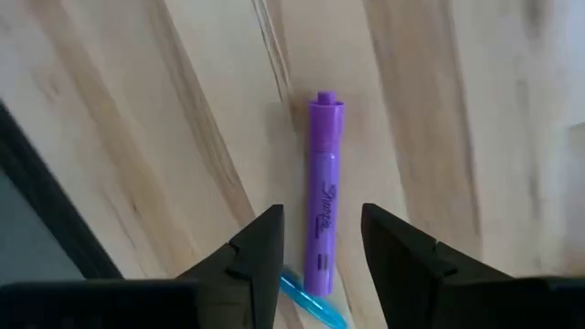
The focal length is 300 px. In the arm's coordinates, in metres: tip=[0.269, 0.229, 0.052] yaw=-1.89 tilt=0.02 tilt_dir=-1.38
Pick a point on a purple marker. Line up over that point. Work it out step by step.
Purple marker: at (324, 197)
Where the gripper would land: (315, 169)
Error right in the picture ≈ 0.004 m
Error up in the picture ≈ -0.016 m
Picture right, in the arm's axes = (cos(yaw), sin(yaw)) = (cos(-1.89), sin(-1.89)) = (-0.314, -0.949)
Picture up, in the arm's axes = (-sin(yaw), cos(yaw)) = (0.949, -0.314)
Move = error right × picture right + error up × picture up = 0.004 × (-0.314, -0.949) + (-0.016) × (0.949, -0.314) = (-0.016, 0.001) m
Goal = tip + move = (0.269, 0.229) + (-0.016, 0.001) = (0.253, 0.230) m
Distance to move = √((-0.016)² + 0.001²) = 0.016 m
Lined up already (within 0.02 m)? 0.016 < 0.02, so yes
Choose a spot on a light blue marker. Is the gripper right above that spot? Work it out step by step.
Light blue marker: at (311, 302)
Where the gripper would land: (315, 169)
Error right in the picture ≈ -0.001 m
Error up in the picture ≈ -0.094 m
Picture right, in the arm's axes = (cos(yaw), sin(yaw)) = (cos(-1.89), sin(-1.89)) = (-0.314, -0.949)
Picture up, in the arm's axes = (-sin(yaw), cos(yaw)) = (0.949, -0.314)
Move = error right × picture right + error up × picture up = -0.001 × (-0.314, -0.949) + (-0.094) × (0.949, -0.314) = (-0.089, 0.030) m
Goal = tip + move = (0.269, 0.229) + (-0.089, 0.030) = (0.180, 0.259) m
Distance to move = √((-0.089)² + 0.030²) = 0.094 m
Lined up (within 0.02 m)? 0.094 ≥ 0.02, so no
